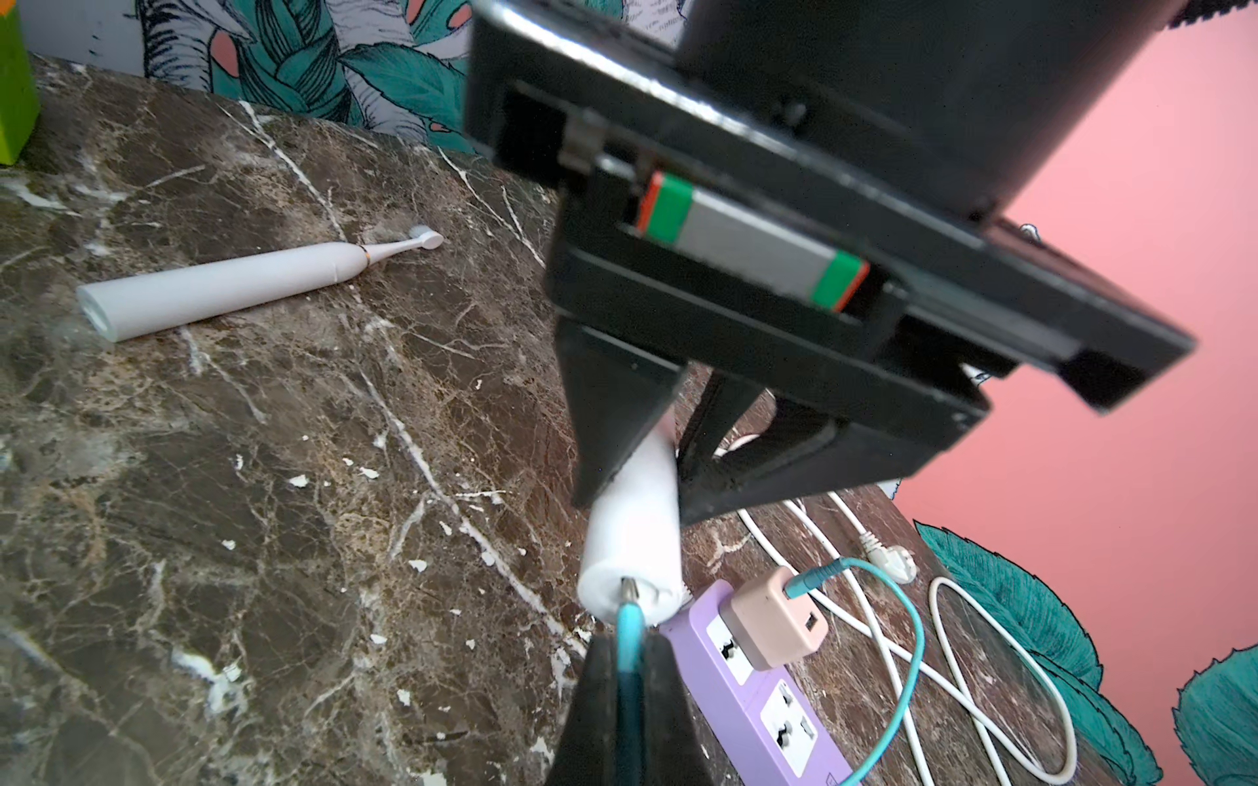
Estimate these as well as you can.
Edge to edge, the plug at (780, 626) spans 5.0 centimetres.
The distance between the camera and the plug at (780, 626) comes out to 24.1 centimetres.
